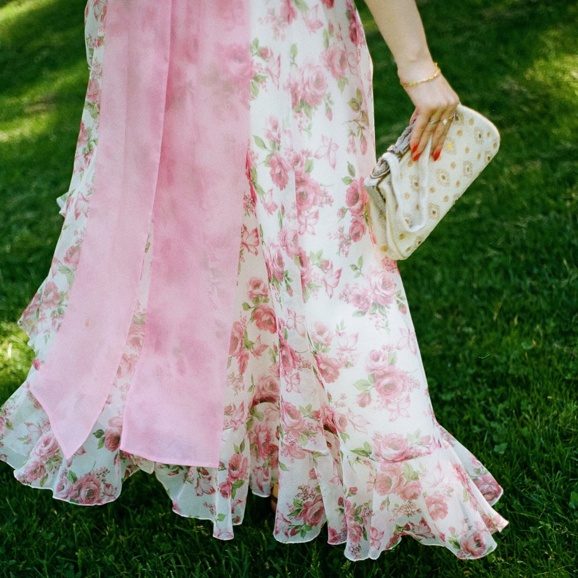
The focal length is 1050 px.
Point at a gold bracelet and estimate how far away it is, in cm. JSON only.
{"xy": [425, 80], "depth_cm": 150.6}
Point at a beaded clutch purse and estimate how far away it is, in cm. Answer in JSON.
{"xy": [426, 181], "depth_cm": 153.7}
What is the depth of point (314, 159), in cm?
156.2
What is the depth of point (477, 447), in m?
2.075
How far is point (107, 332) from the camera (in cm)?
175.3
